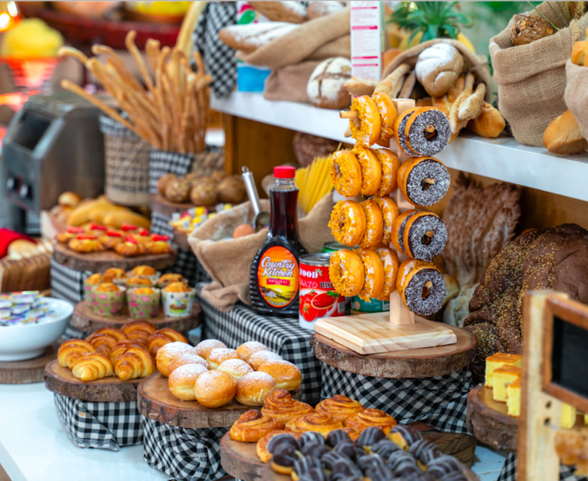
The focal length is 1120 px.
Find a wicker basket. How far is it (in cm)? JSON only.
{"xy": [124, 165], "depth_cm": 258.8}
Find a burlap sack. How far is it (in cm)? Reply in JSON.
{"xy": [246, 248], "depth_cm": 183.9}
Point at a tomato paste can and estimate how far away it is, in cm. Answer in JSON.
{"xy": [317, 291], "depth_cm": 166.4}
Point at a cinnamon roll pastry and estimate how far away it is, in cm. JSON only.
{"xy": [314, 423], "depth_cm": 137.4}
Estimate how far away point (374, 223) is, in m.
1.490
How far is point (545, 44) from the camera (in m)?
1.441
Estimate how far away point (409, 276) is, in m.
1.475
